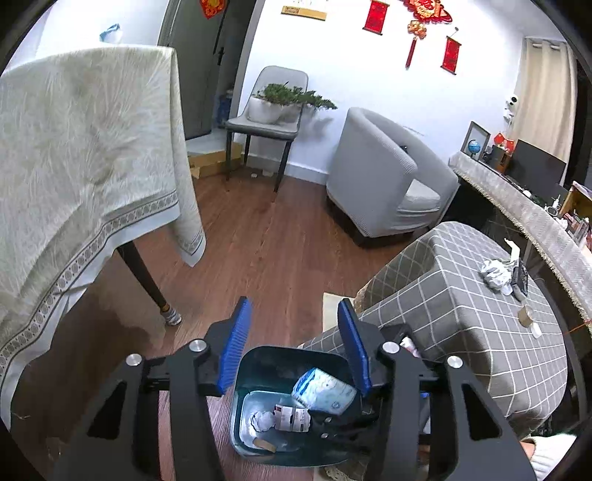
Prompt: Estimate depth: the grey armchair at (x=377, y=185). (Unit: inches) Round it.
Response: 39in

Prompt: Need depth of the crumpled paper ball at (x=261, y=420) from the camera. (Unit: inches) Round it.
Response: 18in

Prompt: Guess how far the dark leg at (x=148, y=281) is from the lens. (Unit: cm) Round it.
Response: 49cm

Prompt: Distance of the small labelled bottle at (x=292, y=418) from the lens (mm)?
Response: 486mm

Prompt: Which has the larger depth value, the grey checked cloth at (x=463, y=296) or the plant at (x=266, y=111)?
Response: The plant

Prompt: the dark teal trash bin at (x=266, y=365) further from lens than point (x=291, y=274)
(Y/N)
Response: N

